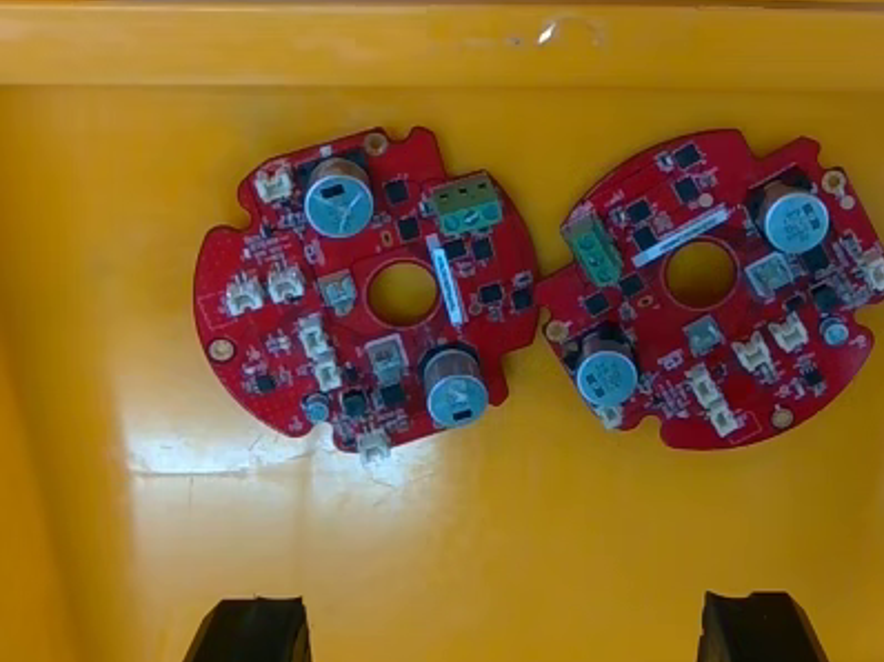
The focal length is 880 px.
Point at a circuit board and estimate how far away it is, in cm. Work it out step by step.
Pixel: (800, 249)
Edge pixels: (565, 366), (865, 216)
Apparent span = sqrt((865 - 565)**2 + (366 - 216)**2) = 335 px
True span ~ 8.9 cm
Distance = focal length * true span / apparent span = 880 * 8.9 / 335 = 23.4 cm
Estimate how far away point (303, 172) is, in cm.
21.8
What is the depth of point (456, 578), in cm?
28.6
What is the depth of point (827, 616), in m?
0.30
